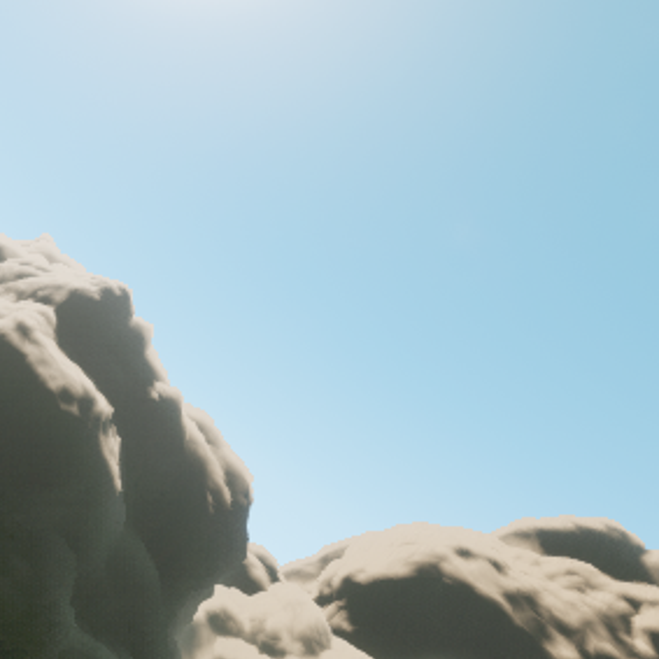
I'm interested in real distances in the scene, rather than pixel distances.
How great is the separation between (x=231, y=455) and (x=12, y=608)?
38.0m

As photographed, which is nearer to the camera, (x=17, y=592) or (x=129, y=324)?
(x=17, y=592)

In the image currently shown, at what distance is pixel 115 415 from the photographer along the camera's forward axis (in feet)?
182

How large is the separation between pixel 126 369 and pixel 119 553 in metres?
15.5

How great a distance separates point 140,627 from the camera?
57.1 metres

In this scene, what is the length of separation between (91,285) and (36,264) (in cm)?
737

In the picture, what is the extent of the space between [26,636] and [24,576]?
3.10 metres

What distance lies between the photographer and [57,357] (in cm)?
4616

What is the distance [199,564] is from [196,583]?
8.17 ft

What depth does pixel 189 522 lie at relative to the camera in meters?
63.0

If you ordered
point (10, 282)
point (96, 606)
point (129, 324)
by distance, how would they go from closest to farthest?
1. point (96, 606)
2. point (10, 282)
3. point (129, 324)

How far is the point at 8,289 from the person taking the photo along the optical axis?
2147 inches

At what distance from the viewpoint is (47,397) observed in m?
43.4

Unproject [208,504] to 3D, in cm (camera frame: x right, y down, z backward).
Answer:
(-1109, 1512, -6554)

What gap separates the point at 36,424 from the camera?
138 feet

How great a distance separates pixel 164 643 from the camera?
194ft

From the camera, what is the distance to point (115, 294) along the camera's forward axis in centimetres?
5978

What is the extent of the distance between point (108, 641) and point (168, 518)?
1257 cm

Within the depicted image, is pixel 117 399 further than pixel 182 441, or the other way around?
pixel 182 441

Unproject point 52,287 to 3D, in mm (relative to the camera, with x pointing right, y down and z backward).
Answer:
(-21569, -3175, -54464)

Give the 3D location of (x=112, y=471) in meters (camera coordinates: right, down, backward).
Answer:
(-14.27, 9.19, -47.25)

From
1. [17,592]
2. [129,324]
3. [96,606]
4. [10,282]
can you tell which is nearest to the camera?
[17,592]
